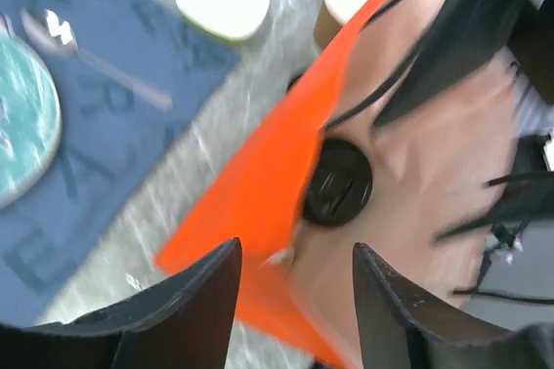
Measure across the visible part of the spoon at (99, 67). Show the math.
True size ~ 17.4 cm
Opposite edges: (21, 12), (156, 107)
Apparent size = sqrt((156 - 21)**2 + (107 - 12)**2) = 165 px
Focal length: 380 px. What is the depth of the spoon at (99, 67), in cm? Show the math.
Distance = focal length * true size / apparent size = 380 * 17.4 / 165 = 40.1 cm
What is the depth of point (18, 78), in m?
0.387
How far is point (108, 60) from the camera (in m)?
0.435
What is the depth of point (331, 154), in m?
0.392
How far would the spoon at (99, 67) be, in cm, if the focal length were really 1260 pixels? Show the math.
Distance = focal length * true size / apparent size = 1260 * 17.4 / 165 = 132.9 cm
